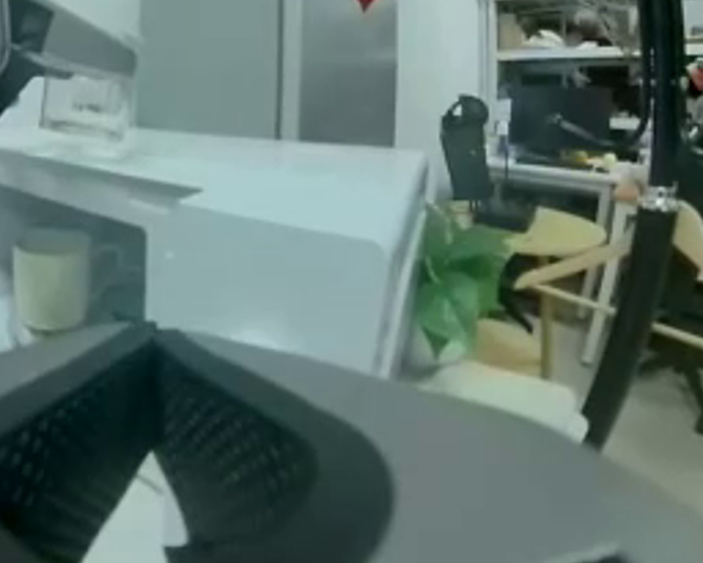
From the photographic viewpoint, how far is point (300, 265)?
17.6cm

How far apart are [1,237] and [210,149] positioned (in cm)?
29.4

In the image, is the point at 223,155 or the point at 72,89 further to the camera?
the point at 223,155

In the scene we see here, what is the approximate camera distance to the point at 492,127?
9.417 feet

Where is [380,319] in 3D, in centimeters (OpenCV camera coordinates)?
(1.1, 1.5, 17.7)

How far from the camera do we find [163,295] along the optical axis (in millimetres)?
241

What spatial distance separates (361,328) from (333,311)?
1.2 cm

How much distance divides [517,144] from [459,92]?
1.657 feet

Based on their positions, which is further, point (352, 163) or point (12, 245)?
point (12, 245)

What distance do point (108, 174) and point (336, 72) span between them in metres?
0.714

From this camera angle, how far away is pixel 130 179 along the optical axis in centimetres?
21.6

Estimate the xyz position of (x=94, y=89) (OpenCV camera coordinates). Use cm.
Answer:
(-15.8, -11.6, 21.1)

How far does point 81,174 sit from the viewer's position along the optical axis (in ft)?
0.740

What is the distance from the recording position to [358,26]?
85.6 centimetres

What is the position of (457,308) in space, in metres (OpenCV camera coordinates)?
(0.099, 0.027, 0.440)

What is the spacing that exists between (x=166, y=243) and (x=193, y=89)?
2.571ft

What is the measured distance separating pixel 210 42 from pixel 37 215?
59.5 centimetres

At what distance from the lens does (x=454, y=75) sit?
259.8 cm

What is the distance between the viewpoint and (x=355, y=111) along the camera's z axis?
0.929 meters

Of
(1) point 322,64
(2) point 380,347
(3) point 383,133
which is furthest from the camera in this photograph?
(3) point 383,133

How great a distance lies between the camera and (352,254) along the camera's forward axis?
0.556 ft

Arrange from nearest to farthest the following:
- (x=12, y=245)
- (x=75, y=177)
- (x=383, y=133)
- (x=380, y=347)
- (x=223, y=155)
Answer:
1. (x=380, y=347)
2. (x=75, y=177)
3. (x=223, y=155)
4. (x=12, y=245)
5. (x=383, y=133)
